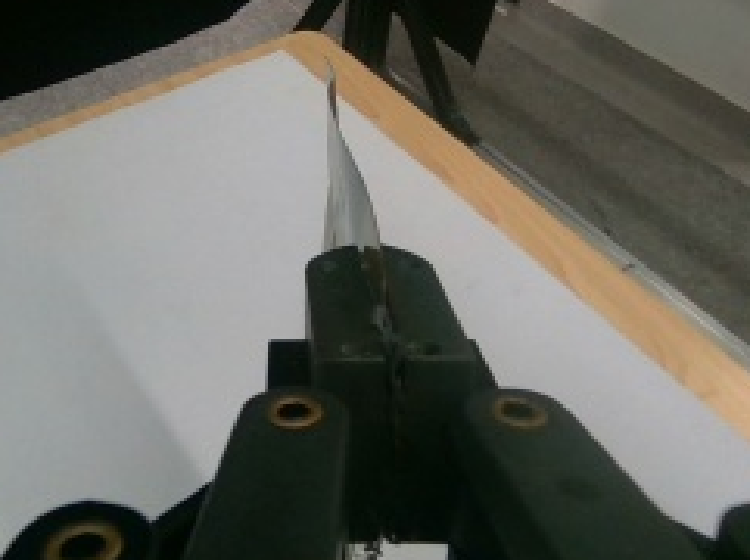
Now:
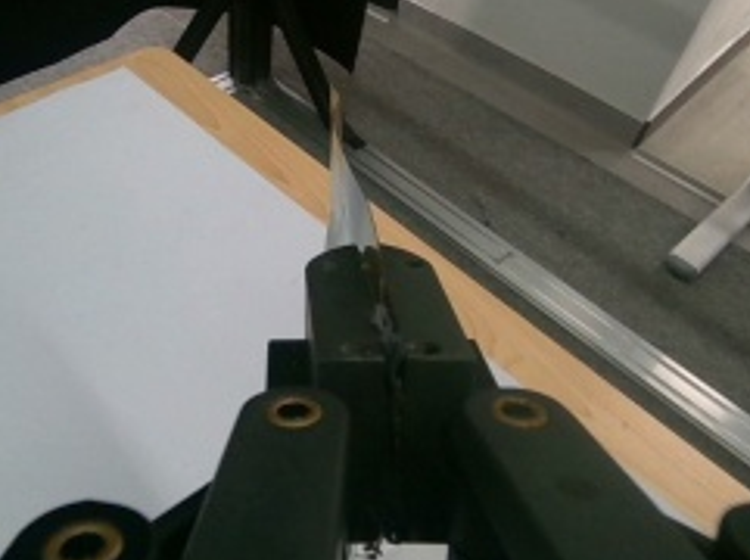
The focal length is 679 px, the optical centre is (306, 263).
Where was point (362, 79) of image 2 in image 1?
[479, 72]
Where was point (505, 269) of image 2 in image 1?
[626, 281]
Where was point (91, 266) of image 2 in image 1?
[257, 256]
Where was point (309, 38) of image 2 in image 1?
[430, 28]
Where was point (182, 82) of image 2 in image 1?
[339, 69]
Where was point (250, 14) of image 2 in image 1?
[370, 0]
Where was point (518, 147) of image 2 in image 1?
[643, 153]
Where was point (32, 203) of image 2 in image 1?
[196, 187]
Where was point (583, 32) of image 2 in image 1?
[727, 33]
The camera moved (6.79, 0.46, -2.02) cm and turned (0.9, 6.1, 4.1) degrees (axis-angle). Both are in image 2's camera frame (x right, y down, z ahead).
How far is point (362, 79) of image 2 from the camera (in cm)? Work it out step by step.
In image 1: (479, 72)
Lens distortion: small
With the camera's turn undone = (479, 72) rotated by (-0.9, -6.1, -4.1) degrees = (390, 78)
Shift in x = 390 - 362 = 28 px
Pixels from centre = 390 - 306 = 84 px
Depth = (focal length * move right - pixels from centre * move ahead) / shift = (679 * 6.79 - 84 * (-2.02)) / 28 = (4610.41 - (-169.68)) / 28 = 4780.09 / 28 = 170.7 cm
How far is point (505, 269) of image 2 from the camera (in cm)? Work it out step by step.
In image 1: (626, 281)
Lens distortion: small
With the camera's turn undone = (626, 281) rotated by (-0.9, -6.1, -4.1) degrees = (543, 271)
Shift in x = 543 - 505 = 38 px
Pixels from centre = 543 - 306 = 237 px
Depth = (focal length * move right - pixels from centre * move ahead) / shift = (679 * 6.79 - 237 * (-2.02)) / 38 = (4610.41 - (-478.74)) / 38 = 5089.15 / 38 = 133.9 cm
